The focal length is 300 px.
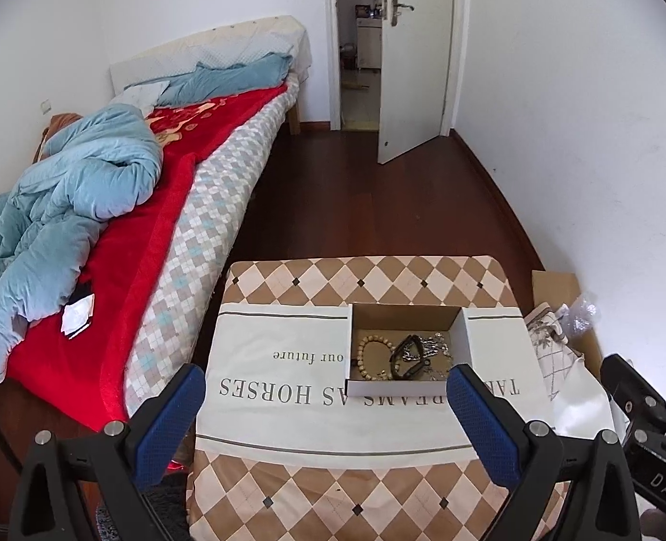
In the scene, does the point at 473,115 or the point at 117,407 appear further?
the point at 473,115

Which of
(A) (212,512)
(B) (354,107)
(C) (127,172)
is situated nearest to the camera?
(A) (212,512)

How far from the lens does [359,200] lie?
147.2cm

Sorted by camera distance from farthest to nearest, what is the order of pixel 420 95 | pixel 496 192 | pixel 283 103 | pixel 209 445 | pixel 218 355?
1. pixel 420 95
2. pixel 496 192
3. pixel 283 103
4. pixel 218 355
5. pixel 209 445

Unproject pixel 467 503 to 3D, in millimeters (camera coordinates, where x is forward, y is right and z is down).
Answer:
(283, 193, 324)

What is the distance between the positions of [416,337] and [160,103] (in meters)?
2.034

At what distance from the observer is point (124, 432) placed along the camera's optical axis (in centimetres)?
6.0

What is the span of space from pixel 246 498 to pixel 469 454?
0.324m

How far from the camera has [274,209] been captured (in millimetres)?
1436

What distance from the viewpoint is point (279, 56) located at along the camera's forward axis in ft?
4.908

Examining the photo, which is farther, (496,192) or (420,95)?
(420,95)

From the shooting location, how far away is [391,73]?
131.3cm

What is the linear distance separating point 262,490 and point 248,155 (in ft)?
3.100

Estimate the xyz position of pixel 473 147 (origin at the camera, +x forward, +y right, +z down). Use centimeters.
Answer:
(170.8, 95.6, -83.4)

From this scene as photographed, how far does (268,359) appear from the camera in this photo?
1.473 feet

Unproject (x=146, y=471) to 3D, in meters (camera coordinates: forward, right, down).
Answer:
(0.056, -0.052, 0.056)

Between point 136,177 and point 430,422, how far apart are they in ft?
2.647

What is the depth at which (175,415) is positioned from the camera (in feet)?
0.262

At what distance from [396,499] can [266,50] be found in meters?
2.191

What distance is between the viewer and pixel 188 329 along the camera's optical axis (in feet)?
1.662

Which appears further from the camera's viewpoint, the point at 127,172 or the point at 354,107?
the point at 354,107

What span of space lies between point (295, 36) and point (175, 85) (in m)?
0.873

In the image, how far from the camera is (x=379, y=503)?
0.298m
